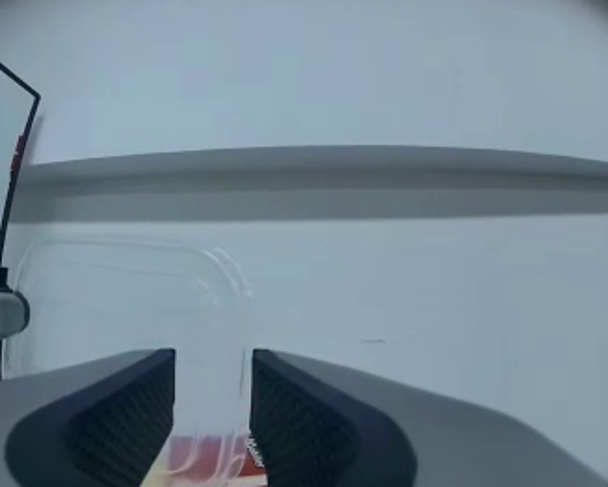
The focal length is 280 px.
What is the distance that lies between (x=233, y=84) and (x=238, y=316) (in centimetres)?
65.1

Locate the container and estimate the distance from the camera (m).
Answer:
(129, 298), 0.706 m

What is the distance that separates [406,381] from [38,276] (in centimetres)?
118.3

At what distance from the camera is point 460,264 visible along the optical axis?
87.6cm

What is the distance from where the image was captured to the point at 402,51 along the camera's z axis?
800 mm

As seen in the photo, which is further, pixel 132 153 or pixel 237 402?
pixel 237 402

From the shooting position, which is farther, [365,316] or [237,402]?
[365,316]

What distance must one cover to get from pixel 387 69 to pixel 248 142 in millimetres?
490

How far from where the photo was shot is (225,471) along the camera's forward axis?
47.3 centimetres

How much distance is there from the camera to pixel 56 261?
678mm

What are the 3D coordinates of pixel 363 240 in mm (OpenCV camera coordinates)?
(172, -7, 842)

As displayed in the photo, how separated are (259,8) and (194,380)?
1.196m

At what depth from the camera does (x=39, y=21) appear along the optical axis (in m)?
0.654

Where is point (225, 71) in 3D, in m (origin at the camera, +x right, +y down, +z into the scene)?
(-0.202, -0.498, 0.699)

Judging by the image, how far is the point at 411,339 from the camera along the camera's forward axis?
81.1 centimetres

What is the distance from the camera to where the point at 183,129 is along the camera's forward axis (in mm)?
650

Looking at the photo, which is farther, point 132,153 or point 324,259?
point 324,259

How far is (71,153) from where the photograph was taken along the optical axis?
59.1cm
